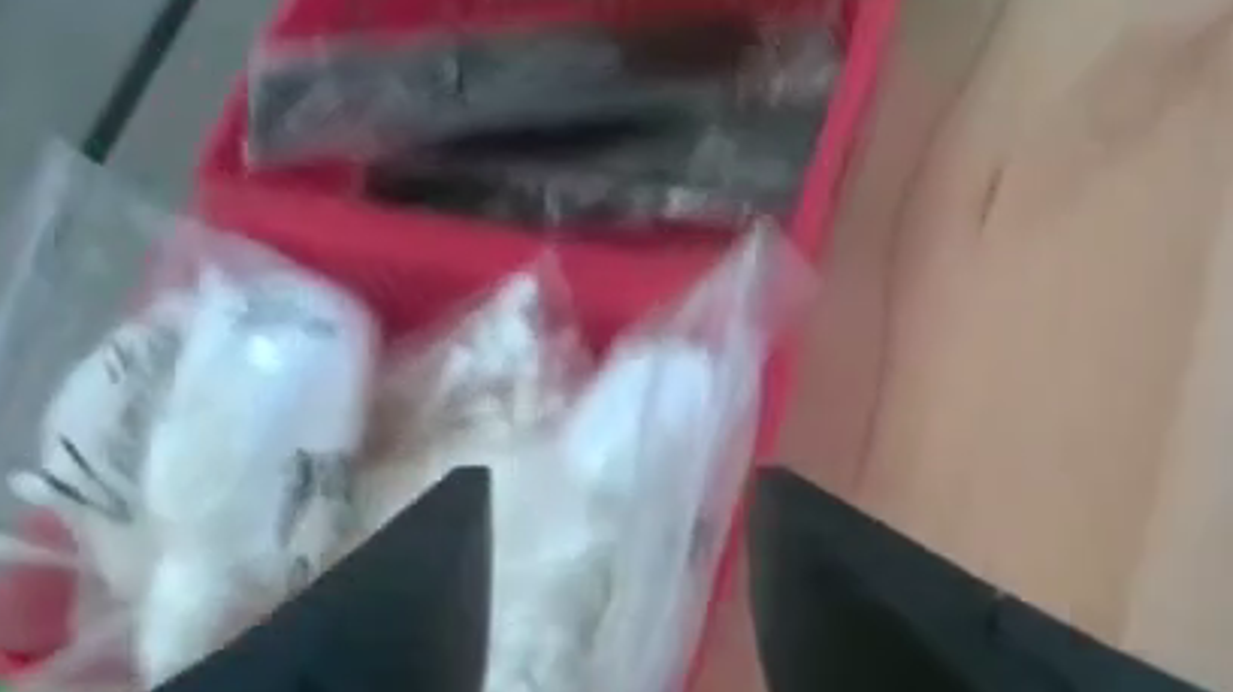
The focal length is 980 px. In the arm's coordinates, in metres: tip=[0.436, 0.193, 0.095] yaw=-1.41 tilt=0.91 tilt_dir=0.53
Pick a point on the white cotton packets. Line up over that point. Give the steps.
White cotton packets: at (225, 430)
Going straight down, the gripper lands at: (818, 650)
Offset right in the image ~ -0.080 m
Offset up in the image ~ 0.029 m
Image right, in the arm's axes = (cos(yaw), sin(yaw)) = (cos(-1.41), sin(-1.41)) = (0.160, -0.987)
Image up, in the arm's axes = (-sin(yaw), cos(yaw)) = (0.987, 0.160)
Move = offset right * image right + offset up * image up = -0.080 * (0.160, -0.987) + 0.029 * (0.987, 0.160) = (0.016, 0.084) m
New position = tip + move = (0.436, 0.193) + (0.016, 0.084) = (0.452, 0.277) m
Distance to move = sqrt(0.016**2 + 0.084**2) = 0.086 m
Lined up before moving (within 0.02 m)? 0.086 >= 0.02, so no
